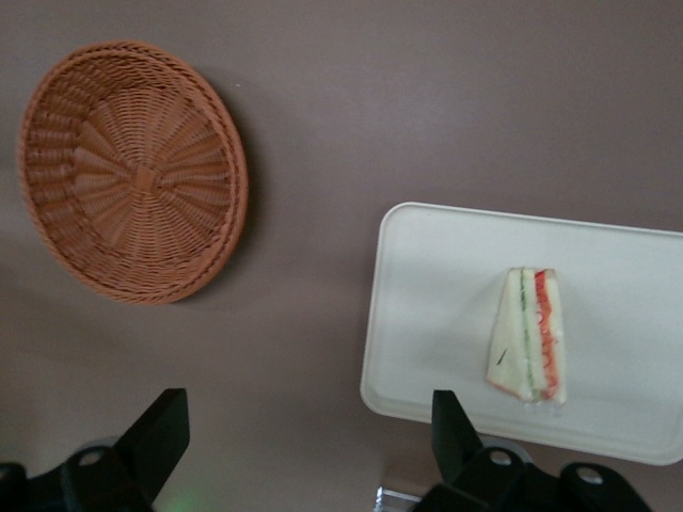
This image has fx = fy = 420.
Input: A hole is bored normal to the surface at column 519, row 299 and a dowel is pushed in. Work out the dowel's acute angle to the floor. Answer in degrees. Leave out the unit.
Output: 44
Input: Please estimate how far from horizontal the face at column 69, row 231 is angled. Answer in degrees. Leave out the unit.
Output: 56
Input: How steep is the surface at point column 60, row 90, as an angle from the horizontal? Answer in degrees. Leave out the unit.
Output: 58
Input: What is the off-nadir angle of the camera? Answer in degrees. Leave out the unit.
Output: 15
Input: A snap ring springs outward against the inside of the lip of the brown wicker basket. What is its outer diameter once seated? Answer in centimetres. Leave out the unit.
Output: 27.1
